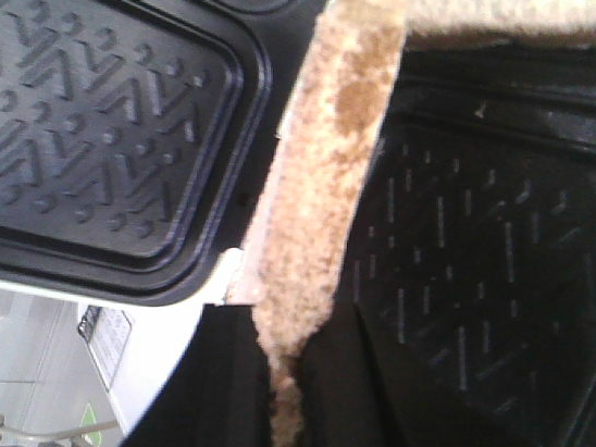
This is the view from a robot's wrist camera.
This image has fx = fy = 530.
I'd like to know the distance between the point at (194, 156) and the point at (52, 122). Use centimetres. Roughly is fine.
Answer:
My estimate is 5 cm.
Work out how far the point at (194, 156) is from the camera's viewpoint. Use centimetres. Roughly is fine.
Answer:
About 22 cm.
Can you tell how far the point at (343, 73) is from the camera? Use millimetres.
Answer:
Looks like 102 mm.
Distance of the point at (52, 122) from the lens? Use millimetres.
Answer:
The depth is 194 mm.
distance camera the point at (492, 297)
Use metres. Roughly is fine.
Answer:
Roughly 0.16 m.
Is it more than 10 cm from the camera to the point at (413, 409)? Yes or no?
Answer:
no
